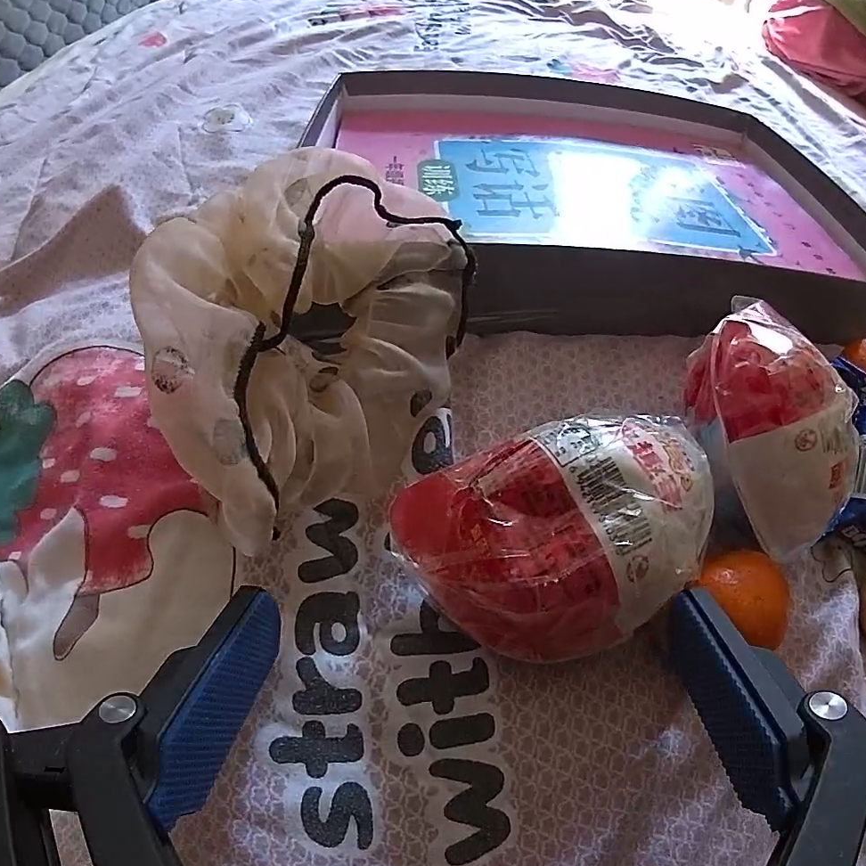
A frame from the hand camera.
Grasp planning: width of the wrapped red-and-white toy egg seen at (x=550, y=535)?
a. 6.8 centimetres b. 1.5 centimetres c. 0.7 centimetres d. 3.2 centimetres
a
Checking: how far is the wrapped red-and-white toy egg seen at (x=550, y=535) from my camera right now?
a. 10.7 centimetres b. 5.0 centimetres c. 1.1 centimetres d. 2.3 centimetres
a
